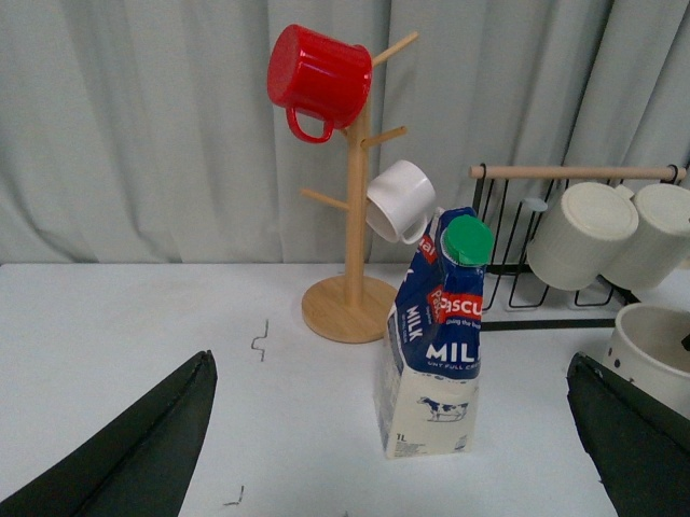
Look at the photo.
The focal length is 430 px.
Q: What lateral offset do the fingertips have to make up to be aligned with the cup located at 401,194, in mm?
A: Right by 52 millimetres
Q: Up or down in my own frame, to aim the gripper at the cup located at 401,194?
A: Down
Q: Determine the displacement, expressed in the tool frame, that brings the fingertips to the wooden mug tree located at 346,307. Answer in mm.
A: Left by 6 millimetres; down by 238 millimetres; forward by 352 millimetres
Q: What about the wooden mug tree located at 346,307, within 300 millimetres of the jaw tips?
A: No
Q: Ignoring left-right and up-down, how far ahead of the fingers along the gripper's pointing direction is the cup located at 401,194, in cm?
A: Approx. 36.1 centimetres
